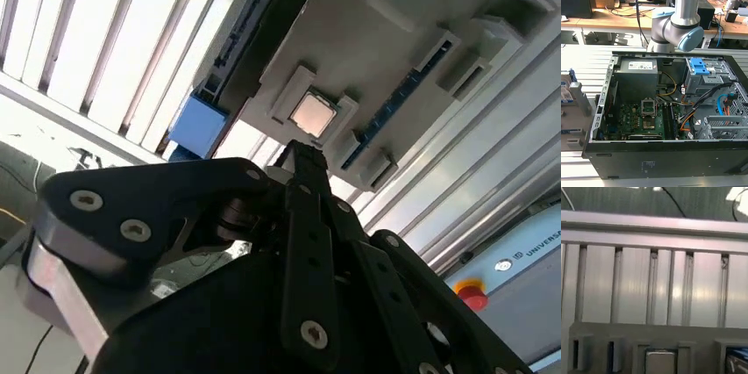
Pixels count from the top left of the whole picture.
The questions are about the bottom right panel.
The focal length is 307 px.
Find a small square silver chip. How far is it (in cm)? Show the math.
Location: (660, 364)
Edge pixels: (645, 366), (675, 366)
Apparent size = 675 - 645 = 30 px
Real size ≈ 3.2 cm
Depth = focal length * real size / apparent size = 307 * 3.2 / 30 = 32.7 cm
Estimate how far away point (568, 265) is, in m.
0.342
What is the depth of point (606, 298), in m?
0.342
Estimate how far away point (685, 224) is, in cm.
34.4
